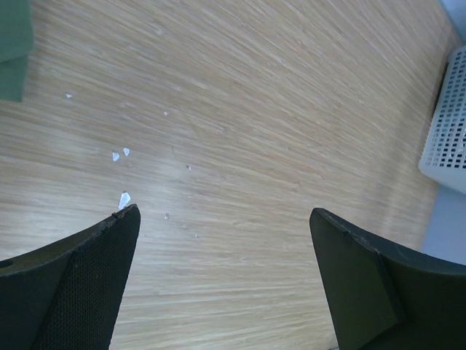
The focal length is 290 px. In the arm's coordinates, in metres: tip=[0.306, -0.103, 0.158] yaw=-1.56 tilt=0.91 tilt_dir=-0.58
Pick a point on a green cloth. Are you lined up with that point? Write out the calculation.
Green cloth: at (17, 34)
Going straight down, the gripper lands at: (136, 175)
Offset right in the image ≈ -0.080 m
Offset up in the image ≈ 0.100 m
Image right, in the arm's axes = (cos(yaw), sin(yaw)) = (cos(-1.56), sin(-1.56)) = (0.011, -1.000)
Image up, in the arm's axes = (-sin(yaw), cos(yaw)) = (1.000, 0.011)
Move = offset right * image right + offset up * image up = -0.080 * (0.011, -1.000) + 0.100 * (1.000, 0.011) = (0.099, 0.081) m
New position = tip + move = (0.306, -0.103) + (0.099, 0.081) = (0.405, -0.022) m
Distance to move = sqrt(0.099^2 + 0.081^2) = 0.128 m
Lined up (within 0.02 m)? 0.128 >= 0.02, so no
